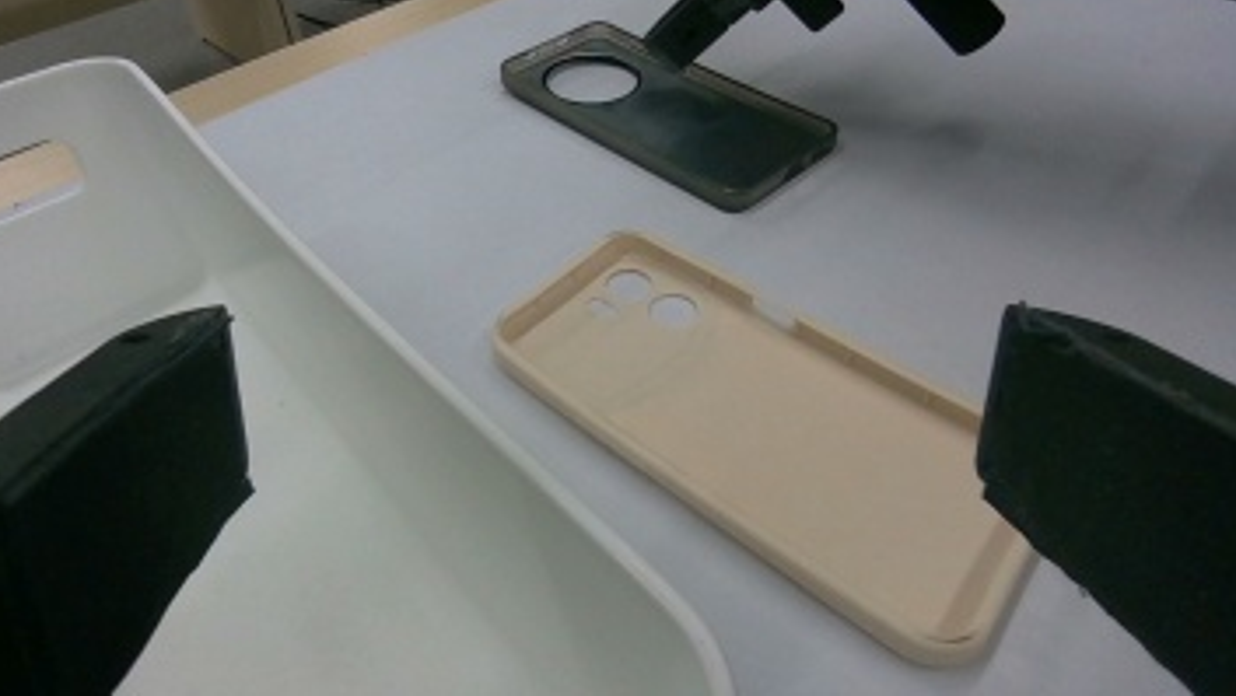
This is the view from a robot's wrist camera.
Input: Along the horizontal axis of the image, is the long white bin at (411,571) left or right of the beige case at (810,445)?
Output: left
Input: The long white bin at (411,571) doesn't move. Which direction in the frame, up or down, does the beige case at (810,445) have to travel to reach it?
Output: down
